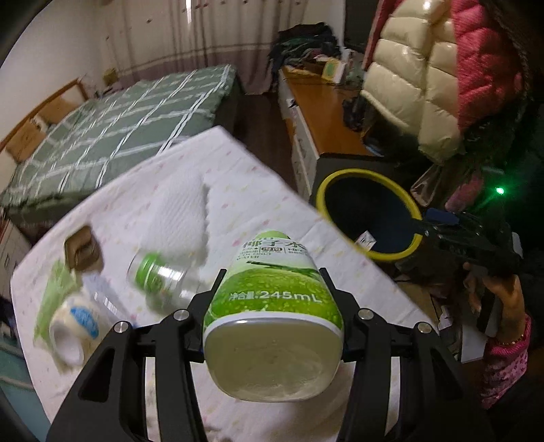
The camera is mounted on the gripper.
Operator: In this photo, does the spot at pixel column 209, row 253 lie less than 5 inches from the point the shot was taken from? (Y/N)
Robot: N
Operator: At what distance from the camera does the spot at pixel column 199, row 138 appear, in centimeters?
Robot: That's 38.3 centimeters.
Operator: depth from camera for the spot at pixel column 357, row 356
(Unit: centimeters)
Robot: Its depth is about 6.3 centimeters.
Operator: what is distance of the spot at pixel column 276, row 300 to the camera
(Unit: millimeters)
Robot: Somewhere near 70 millimeters.
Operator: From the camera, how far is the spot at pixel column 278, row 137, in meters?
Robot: I'd say 1.877 meters.
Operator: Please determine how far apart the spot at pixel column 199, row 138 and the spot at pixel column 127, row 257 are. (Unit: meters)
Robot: ~0.267 meters
